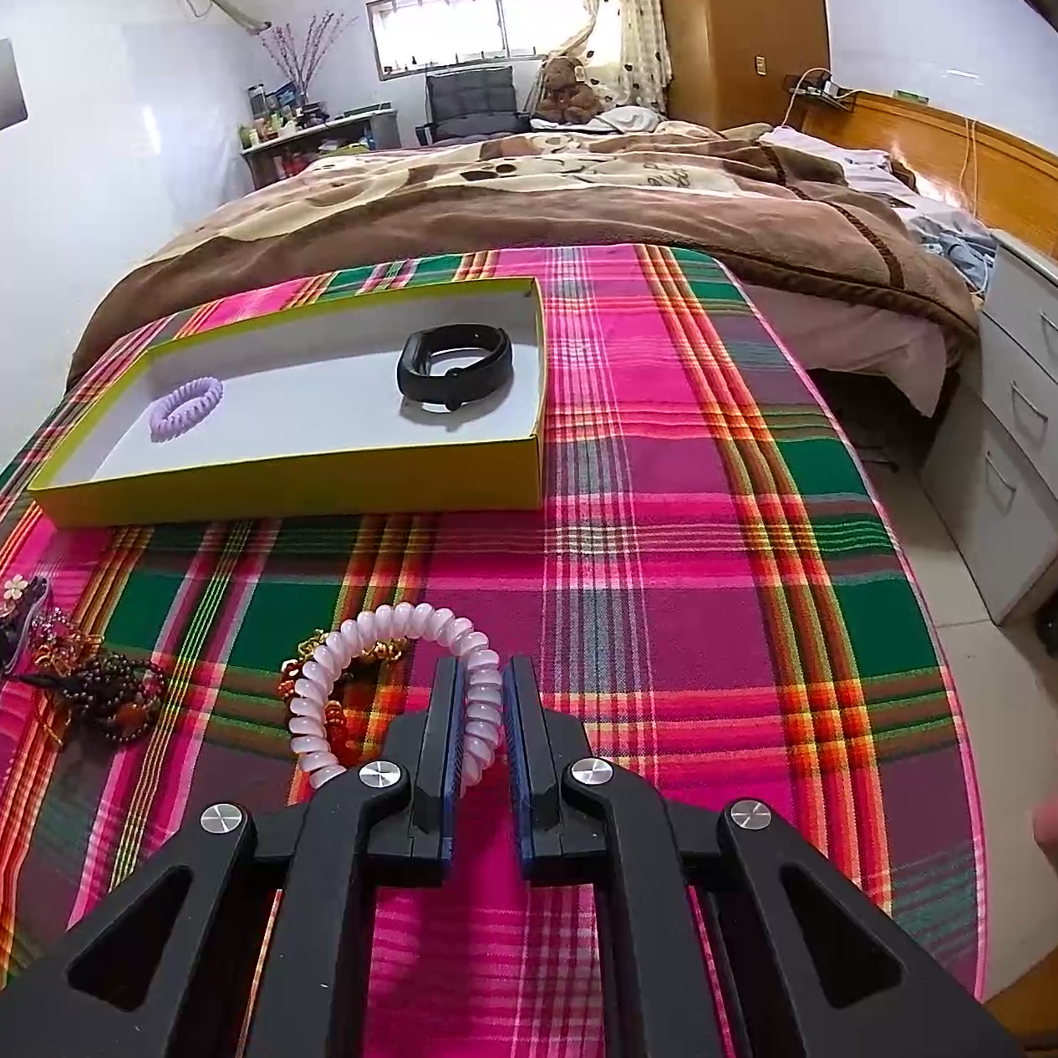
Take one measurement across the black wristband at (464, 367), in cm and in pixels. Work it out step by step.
True size ≈ 5.3 cm
Edge pixels: (398, 367), (511, 367)
Apparent size = 511 - 398 = 113 px
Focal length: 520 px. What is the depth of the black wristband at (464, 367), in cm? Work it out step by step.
Depth = focal length · true size / apparent size = 520 · 5.3 / 113 = 24.4 cm
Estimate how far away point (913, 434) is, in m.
0.848
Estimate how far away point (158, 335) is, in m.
0.409
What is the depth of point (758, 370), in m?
0.232
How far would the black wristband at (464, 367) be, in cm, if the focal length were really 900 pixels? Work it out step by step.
Depth = focal length · true size / apparent size = 900 · 5.3 / 113 = 42.2 cm
